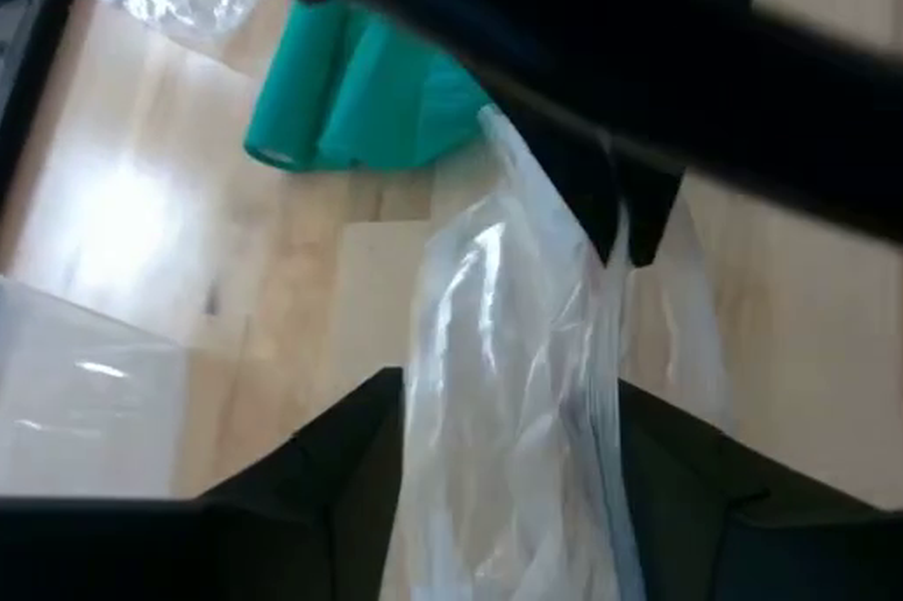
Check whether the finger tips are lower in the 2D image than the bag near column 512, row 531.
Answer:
nope
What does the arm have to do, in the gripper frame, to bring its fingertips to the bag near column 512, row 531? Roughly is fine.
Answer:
right: 2 cm, down: 9 cm, forward: 6 cm
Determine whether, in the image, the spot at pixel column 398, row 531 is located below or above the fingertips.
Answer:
below
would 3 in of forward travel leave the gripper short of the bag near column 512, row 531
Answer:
nope
